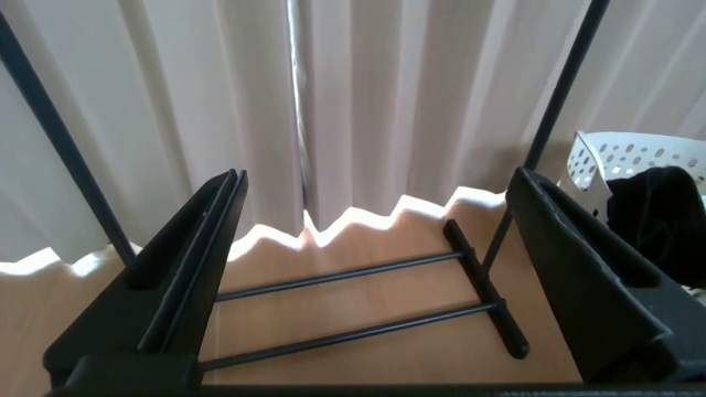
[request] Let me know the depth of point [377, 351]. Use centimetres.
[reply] 82.6
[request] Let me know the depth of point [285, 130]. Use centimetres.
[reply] 81.3
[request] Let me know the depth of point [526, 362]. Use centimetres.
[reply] 80.5
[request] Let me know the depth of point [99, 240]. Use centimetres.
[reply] 98.5
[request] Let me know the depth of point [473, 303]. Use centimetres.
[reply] 91.6
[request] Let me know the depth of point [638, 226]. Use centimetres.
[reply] 63.7
